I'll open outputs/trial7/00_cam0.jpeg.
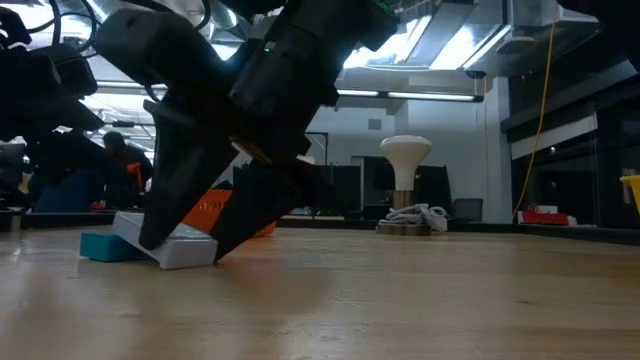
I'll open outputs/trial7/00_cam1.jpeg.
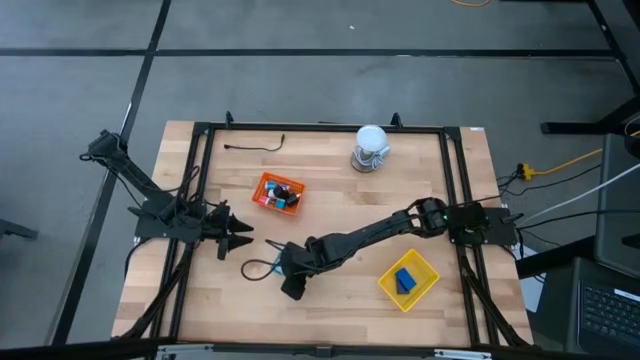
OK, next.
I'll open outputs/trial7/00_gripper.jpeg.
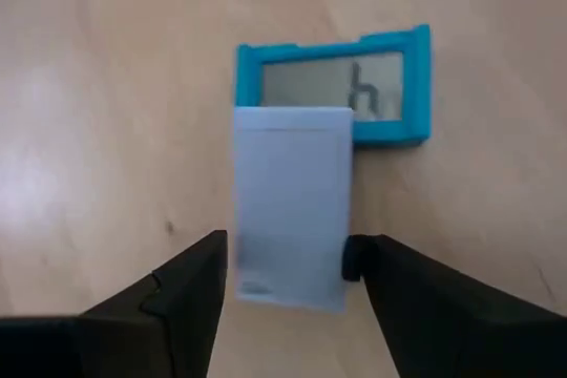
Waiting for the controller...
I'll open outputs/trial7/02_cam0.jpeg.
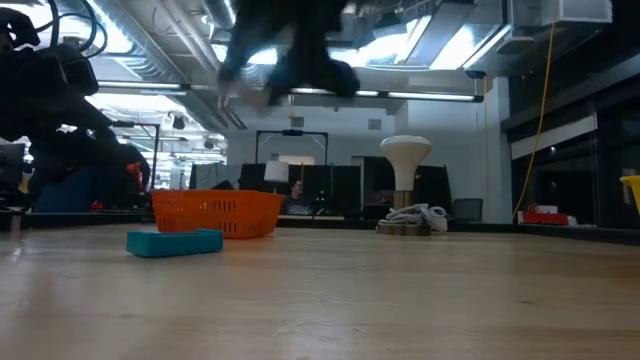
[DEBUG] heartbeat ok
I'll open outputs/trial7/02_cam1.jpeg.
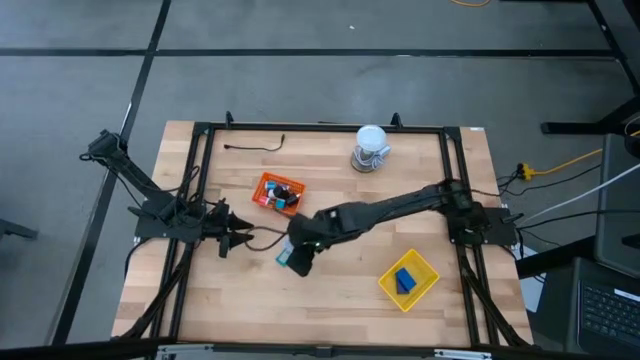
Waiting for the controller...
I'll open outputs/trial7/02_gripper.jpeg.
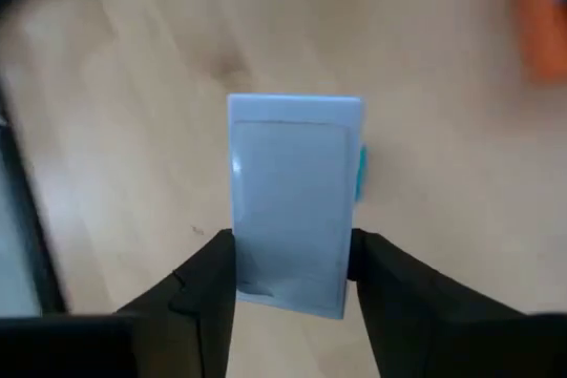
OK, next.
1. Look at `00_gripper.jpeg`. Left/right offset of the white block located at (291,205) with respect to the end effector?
Left by 0.3 cm.
